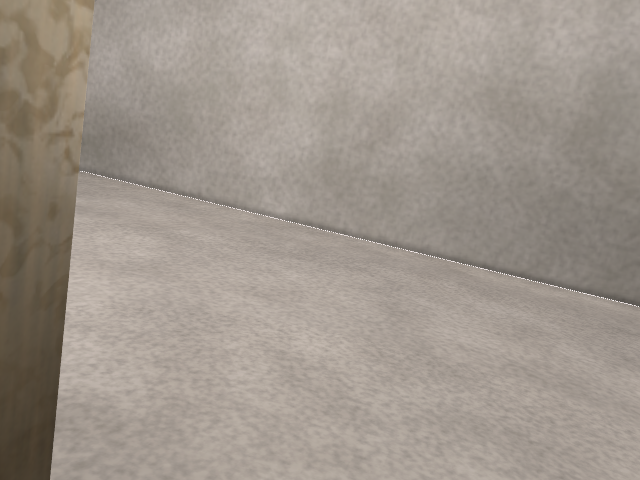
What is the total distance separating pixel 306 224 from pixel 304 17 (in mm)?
935

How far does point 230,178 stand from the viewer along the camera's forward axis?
8.832 ft

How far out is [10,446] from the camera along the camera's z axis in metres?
0.45

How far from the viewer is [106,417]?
0.81 m

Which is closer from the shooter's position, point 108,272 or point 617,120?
point 108,272

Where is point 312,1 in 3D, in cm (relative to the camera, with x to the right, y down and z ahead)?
(-3.3, -106.2, 244.7)

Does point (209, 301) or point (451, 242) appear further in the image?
point (451, 242)

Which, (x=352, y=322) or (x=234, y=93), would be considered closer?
(x=352, y=322)

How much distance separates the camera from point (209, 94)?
2664 millimetres

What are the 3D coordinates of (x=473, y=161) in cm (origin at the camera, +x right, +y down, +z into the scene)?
(65.1, -33.3, 233.0)

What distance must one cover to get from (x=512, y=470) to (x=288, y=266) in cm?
107.8

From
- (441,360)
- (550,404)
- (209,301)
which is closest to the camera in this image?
(550,404)

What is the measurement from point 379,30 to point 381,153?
525mm

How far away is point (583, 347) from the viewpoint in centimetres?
155.7

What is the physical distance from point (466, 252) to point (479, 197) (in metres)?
0.24

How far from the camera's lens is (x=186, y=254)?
174.4 centimetres

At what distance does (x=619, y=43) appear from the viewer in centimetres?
210.5

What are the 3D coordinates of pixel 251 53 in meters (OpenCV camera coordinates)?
(-0.320, -0.872, 2.569)

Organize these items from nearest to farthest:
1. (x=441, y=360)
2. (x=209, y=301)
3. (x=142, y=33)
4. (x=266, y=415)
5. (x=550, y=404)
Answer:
(x=266, y=415), (x=550, y=404), (x=441, y=360), (x=209, y=301), (x=142, y=33)

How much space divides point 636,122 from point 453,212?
0.77 meters

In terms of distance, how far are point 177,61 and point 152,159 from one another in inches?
19.83

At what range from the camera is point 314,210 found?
101.59 inches

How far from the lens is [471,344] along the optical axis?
1.41 m
